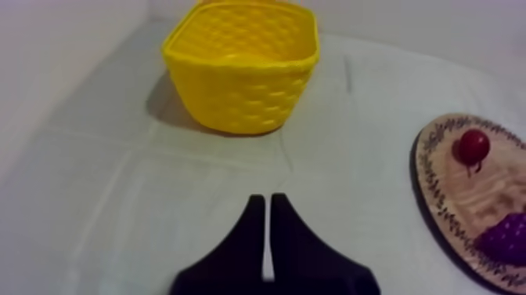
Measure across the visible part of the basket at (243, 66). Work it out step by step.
Real size: about 17.5 cm
Edges: (167, 67), (314, 67)
Size in pixels = 314 - 167 = 147 px
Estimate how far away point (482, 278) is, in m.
0.261
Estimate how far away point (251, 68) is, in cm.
31.3
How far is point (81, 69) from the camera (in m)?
0.501
